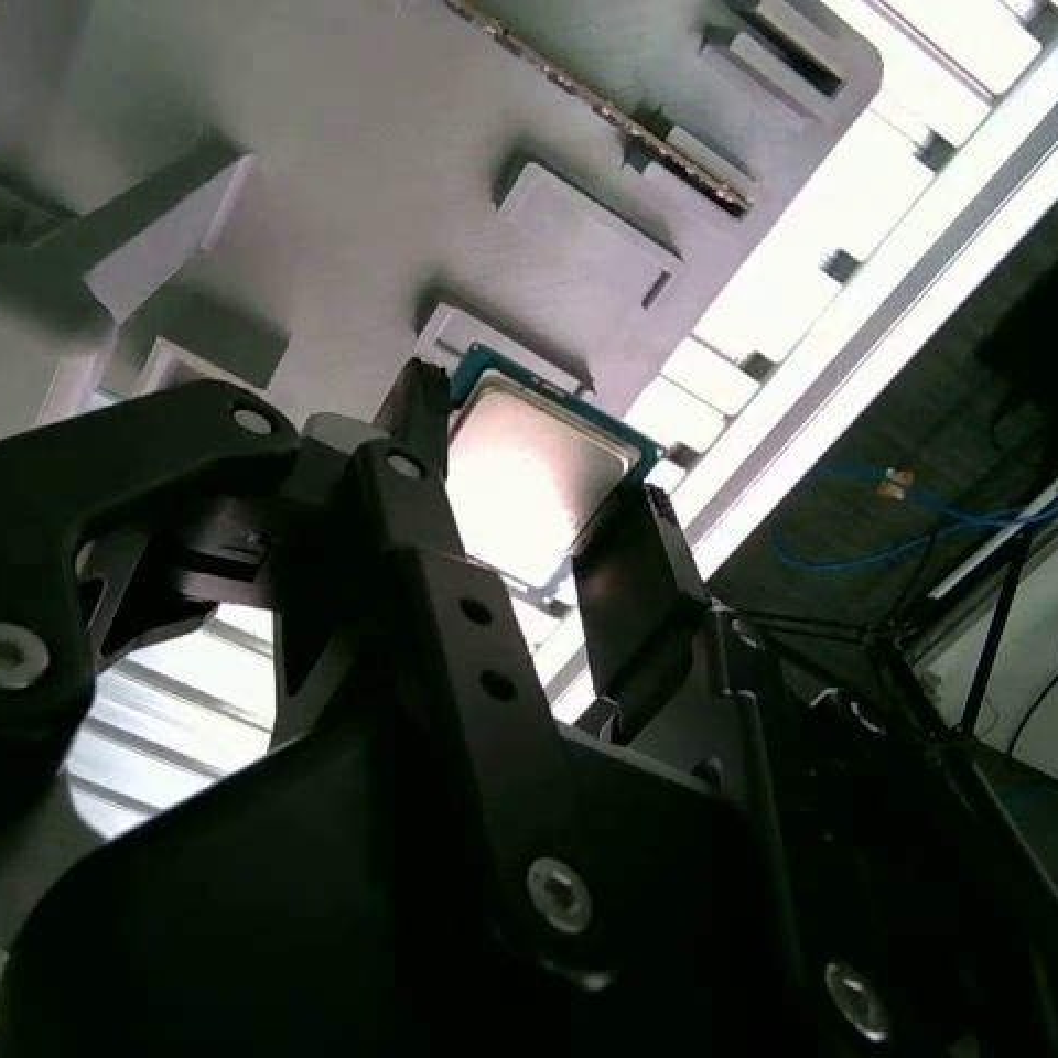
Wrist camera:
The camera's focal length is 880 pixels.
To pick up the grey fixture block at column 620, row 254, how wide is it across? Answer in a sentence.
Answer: The real-world width of the grey fixture block at column 620, row 254 is close to 17mm.
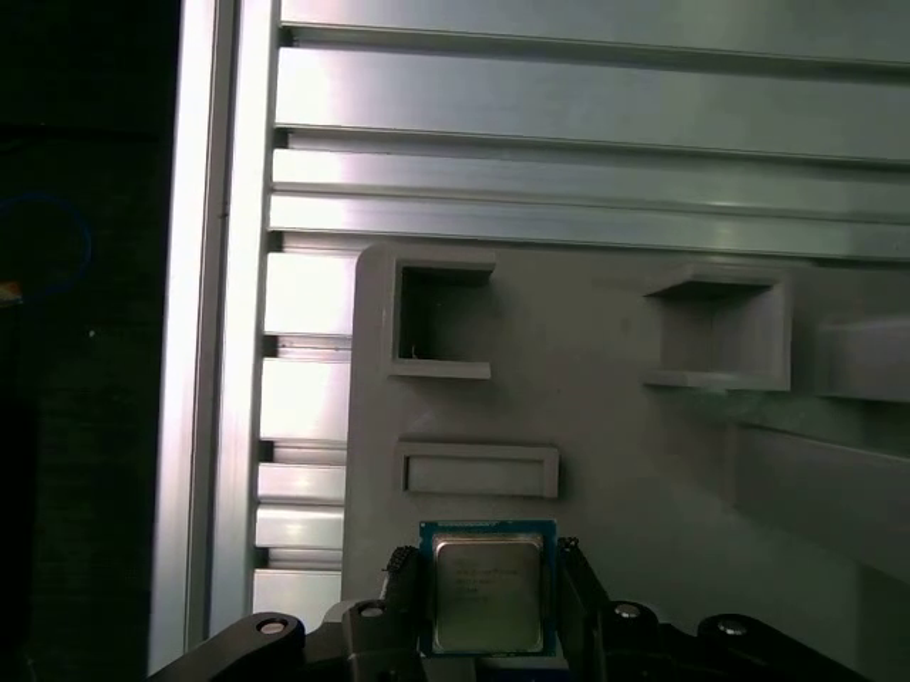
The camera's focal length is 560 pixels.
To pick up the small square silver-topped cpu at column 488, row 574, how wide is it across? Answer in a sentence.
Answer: The real-world width of the small square silver-topped cpu at column 488, row 574 is close to 27mm.
